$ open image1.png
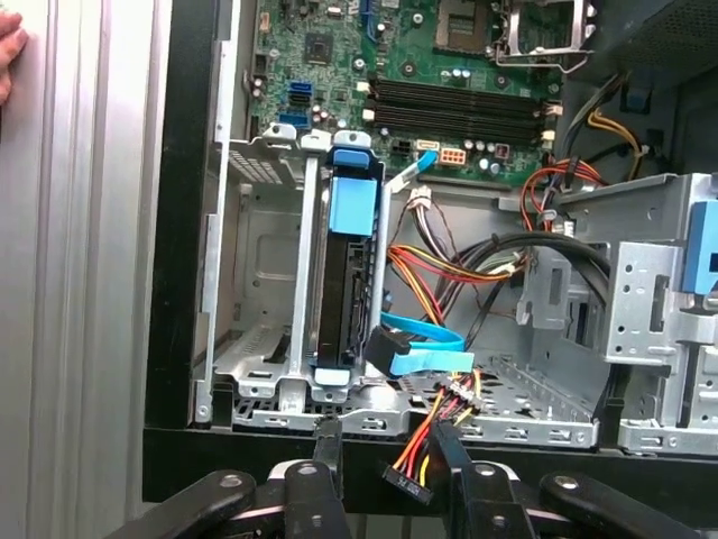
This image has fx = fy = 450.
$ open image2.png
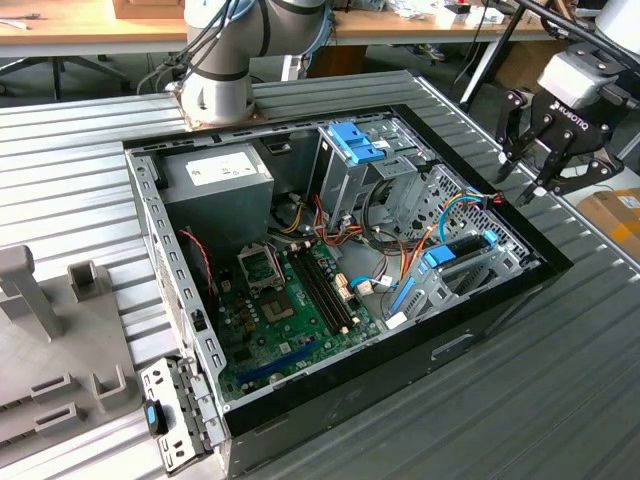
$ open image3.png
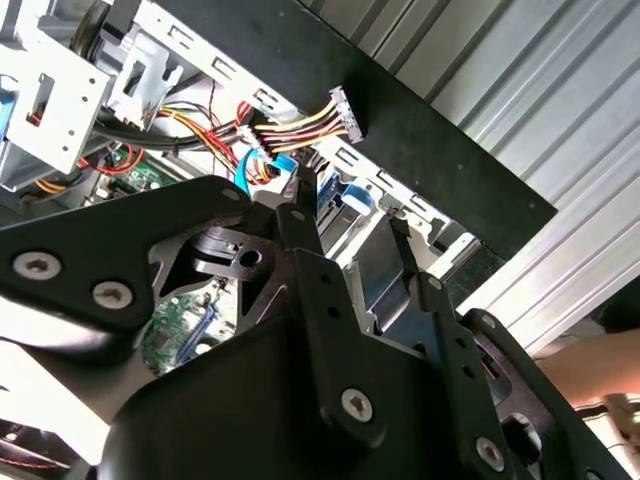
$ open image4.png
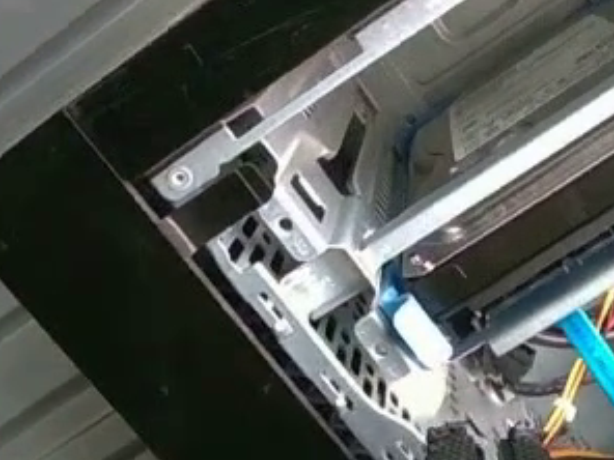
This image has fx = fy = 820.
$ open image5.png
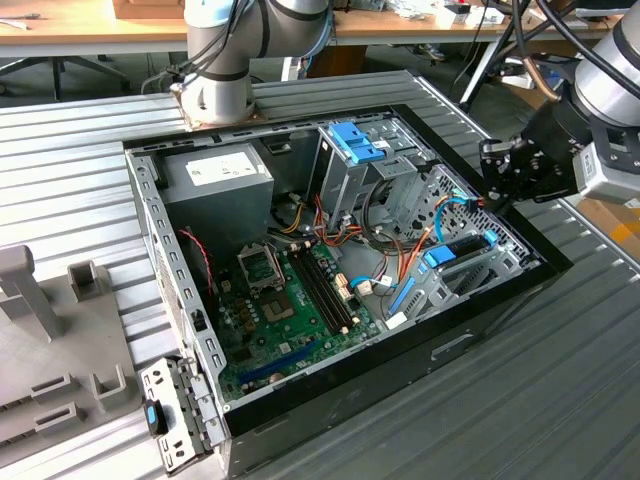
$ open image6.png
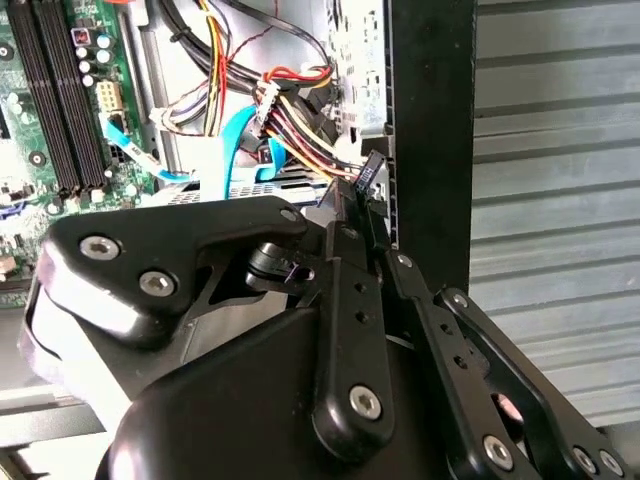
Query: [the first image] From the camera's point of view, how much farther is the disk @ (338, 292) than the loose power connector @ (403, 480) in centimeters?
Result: 2.9 centimeters
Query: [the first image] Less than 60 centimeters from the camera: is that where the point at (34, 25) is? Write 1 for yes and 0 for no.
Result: 1
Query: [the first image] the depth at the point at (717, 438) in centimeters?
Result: 22.0 centimeters
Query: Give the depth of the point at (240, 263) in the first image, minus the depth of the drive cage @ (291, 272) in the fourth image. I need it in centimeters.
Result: 16.9 centimeters
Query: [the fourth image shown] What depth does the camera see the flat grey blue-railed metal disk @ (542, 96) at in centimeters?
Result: 22.6 centimeters
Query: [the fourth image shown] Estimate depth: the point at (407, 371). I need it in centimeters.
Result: 19.0 centimeters
